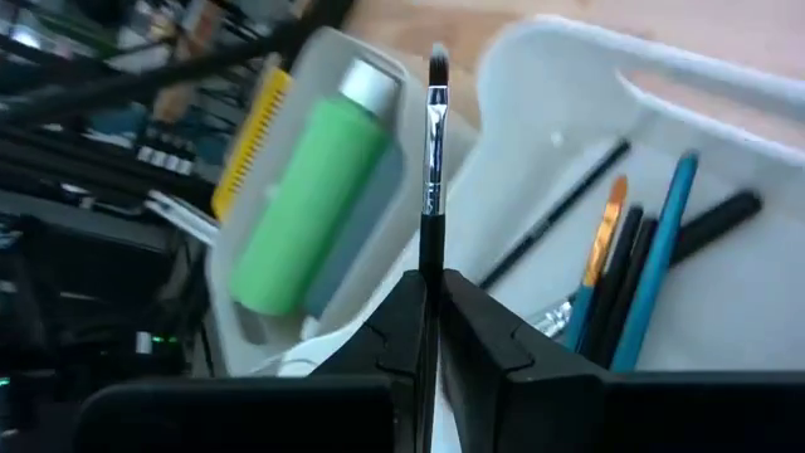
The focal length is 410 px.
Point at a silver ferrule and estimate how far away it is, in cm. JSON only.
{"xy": [434, 190], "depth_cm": 11.1}
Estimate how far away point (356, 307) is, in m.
0.22
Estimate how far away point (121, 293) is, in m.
0.55
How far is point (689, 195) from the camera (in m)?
0.16
